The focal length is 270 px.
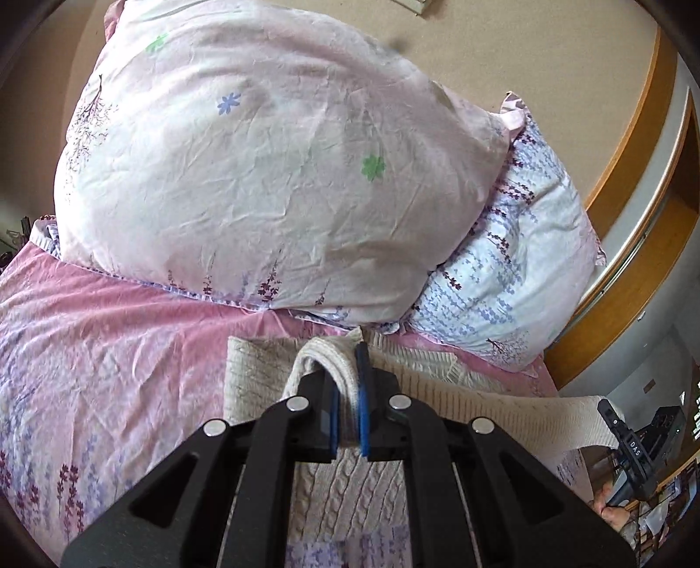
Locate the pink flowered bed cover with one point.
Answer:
(109,358)

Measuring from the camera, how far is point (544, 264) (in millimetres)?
352

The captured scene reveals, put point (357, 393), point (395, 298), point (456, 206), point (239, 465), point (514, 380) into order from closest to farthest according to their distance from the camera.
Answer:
point (239, 465) → point (357, 393) → point (456, 206) → point (395, 298) → point (514, 380)

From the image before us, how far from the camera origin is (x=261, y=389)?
0.227m

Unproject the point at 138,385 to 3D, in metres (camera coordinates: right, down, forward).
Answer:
(-0.191, 0.091, 0.177)

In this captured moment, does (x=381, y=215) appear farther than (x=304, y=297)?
No

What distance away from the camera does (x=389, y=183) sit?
229 mm

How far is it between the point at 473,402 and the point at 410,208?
0.607ft

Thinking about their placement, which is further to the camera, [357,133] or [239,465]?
[357,133]

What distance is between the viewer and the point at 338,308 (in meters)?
0.315

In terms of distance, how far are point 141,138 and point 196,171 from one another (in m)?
0.067

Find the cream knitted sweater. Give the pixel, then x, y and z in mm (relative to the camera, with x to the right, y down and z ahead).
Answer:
(271, 375), at (-74, 86, 239)

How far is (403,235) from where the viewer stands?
0.875 feet

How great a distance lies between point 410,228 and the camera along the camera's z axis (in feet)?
0.870

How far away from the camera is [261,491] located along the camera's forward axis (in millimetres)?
46

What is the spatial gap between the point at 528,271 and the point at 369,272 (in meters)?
0.274

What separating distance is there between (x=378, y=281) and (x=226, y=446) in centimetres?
25.0

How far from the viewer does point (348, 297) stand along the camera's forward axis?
0.297 m

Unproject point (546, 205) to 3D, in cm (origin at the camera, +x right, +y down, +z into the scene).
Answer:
(30.6, -12.4, 32.0)
